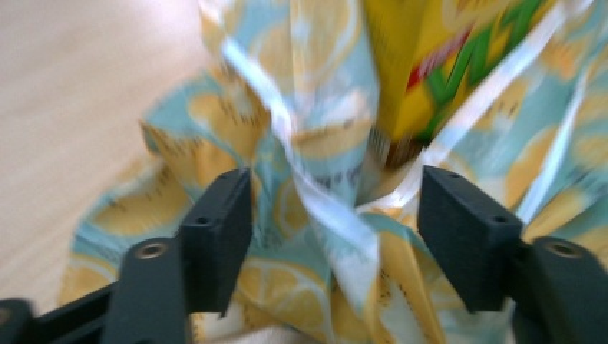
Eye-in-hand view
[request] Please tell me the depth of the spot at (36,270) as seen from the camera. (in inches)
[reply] Approximately 6.0 in.
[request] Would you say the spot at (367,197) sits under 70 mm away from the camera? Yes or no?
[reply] No.
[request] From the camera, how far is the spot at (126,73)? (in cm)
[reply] Approximately 23.0 cm.
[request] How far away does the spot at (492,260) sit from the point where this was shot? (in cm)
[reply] Approximately 6.5 cm.
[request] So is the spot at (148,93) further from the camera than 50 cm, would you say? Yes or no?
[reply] No.
